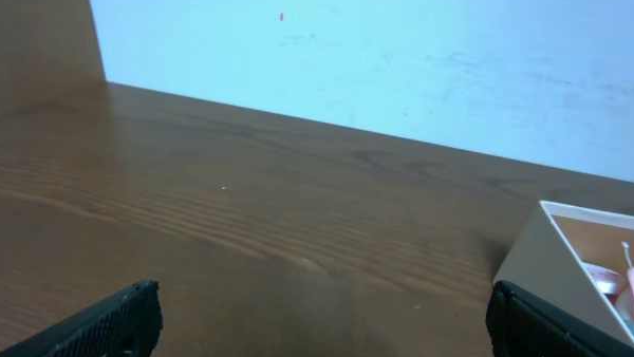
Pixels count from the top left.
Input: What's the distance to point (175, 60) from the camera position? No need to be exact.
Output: 62 centimeters.
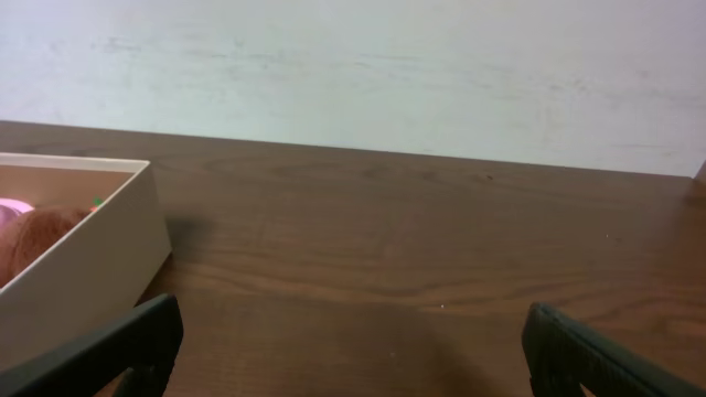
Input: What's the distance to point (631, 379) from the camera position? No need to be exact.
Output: 6 centimeters.
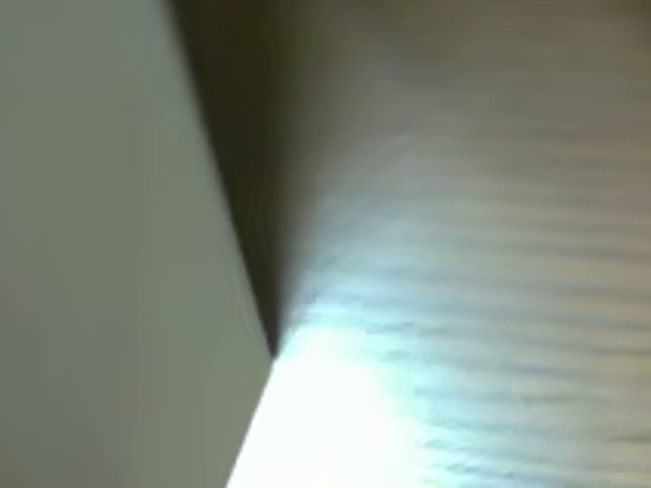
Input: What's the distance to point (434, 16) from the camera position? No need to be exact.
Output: 16 centimeters.
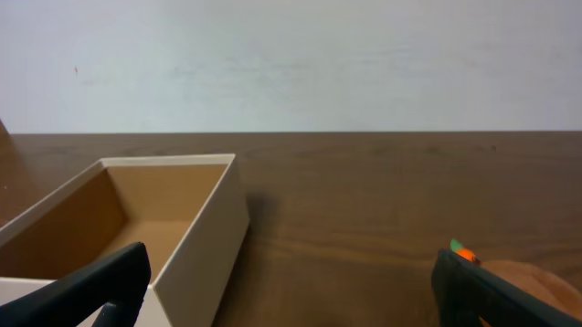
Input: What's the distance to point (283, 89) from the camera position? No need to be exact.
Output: 59 centimeters.
